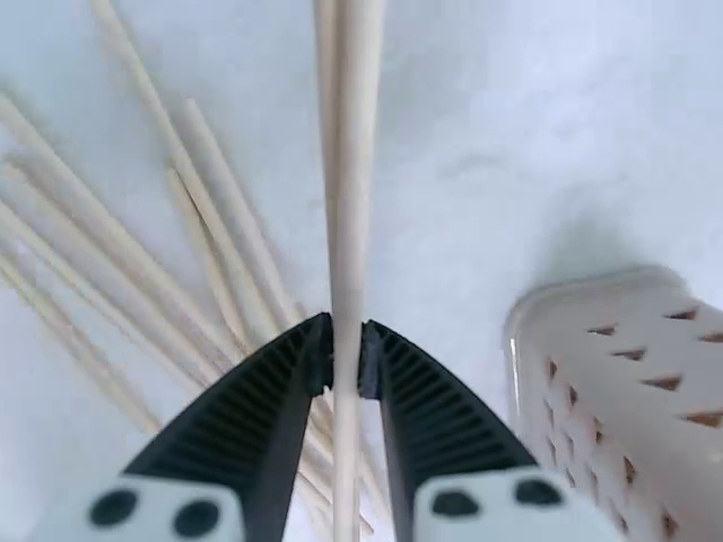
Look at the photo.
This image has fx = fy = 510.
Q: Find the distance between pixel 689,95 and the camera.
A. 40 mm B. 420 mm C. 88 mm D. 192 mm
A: D
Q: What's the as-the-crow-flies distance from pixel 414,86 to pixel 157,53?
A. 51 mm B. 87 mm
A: B
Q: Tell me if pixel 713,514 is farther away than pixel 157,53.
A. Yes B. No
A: B
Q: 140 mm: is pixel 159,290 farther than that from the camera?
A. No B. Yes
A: B
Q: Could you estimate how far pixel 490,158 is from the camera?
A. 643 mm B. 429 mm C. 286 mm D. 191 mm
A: D
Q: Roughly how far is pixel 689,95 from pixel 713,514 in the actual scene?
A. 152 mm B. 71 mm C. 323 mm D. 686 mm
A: A
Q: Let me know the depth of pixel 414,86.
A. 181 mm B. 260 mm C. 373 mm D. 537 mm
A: A
